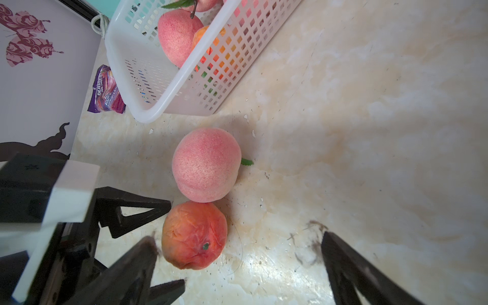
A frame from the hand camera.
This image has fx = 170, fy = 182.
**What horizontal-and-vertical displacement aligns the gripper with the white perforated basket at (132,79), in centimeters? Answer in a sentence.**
To face the white perforated basket at (132,79) head-on, the hand should translate 15.0 cm left and 6.1 cm up.

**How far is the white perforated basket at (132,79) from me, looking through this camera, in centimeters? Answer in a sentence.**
The white perforated basket at (132,79) has a depth from the camera of 23.8 cm.

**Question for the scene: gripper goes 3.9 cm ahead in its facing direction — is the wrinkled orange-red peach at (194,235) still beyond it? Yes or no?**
yes

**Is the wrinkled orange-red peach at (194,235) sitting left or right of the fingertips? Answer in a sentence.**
Horizontally, the wrinkled orange-red peach at (194,235) is offset from the gripper to the left.

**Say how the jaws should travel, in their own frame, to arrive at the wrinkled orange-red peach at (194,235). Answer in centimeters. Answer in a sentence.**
The TCP reaches the wrinkled orange-red peach at (194,235) after a tool-frame translation of 4.7 cm left, 6.7 cm down and 5.8 cm forward.

